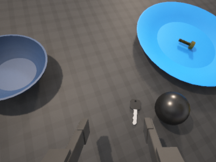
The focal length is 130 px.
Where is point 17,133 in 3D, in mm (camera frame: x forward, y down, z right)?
(214, 82, -138)

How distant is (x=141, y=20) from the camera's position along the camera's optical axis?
31.5 centimetres

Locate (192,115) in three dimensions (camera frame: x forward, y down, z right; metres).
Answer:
(0.225, 0.068, 0.165)

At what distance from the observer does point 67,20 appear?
33.7 cm

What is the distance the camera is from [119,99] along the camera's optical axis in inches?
9.49

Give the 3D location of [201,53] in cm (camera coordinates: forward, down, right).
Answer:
(29.4, -6.9, 23.5)

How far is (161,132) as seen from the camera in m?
0.212

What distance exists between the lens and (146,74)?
0.881 feet

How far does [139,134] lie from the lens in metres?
0.210

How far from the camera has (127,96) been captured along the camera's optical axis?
0.799 feet

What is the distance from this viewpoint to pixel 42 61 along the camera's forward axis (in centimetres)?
25.7

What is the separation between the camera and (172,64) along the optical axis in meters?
0.270
